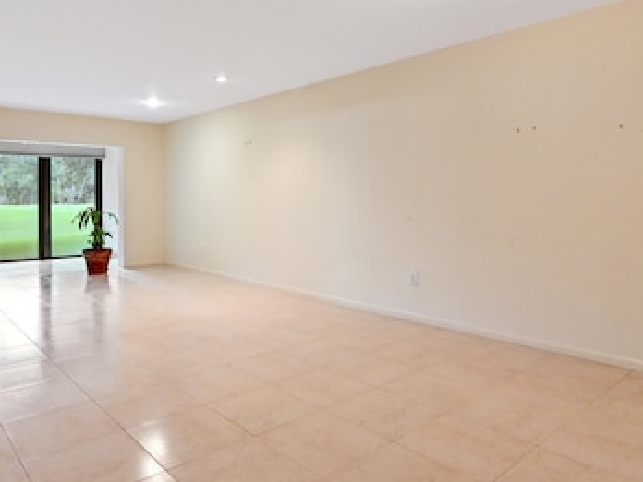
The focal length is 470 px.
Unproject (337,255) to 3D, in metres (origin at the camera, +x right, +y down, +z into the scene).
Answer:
(0.14, 0.14, 5.24)

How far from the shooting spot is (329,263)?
210 inches

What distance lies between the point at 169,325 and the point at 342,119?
9.03 ft

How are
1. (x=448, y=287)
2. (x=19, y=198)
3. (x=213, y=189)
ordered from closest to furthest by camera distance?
(x=448, y=287), (x=213, y=189), (x=19, y=198)

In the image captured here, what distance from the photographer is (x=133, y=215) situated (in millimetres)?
7626

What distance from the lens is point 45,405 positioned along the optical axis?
2615 millimetres

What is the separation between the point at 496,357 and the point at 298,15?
2.87 m

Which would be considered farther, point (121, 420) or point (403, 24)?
point (403, 24)

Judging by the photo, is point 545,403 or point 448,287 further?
point 448,287

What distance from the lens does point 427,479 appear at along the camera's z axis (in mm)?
2153

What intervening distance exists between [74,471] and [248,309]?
2.98 m

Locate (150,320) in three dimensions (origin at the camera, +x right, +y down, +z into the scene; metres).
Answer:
(-1.66, 0.75, 4.46)

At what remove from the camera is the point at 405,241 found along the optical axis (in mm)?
4607

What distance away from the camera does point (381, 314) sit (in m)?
4.83

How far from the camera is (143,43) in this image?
3.71m

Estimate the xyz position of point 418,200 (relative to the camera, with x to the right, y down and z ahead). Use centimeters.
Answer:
(86, -40, 448)

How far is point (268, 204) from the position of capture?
6.02m

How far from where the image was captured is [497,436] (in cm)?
254

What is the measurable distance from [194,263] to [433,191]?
435 cm

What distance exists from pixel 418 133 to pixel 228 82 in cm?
220

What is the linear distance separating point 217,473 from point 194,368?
1263 millimetres

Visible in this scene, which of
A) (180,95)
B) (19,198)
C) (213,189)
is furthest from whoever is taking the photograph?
(19,198)
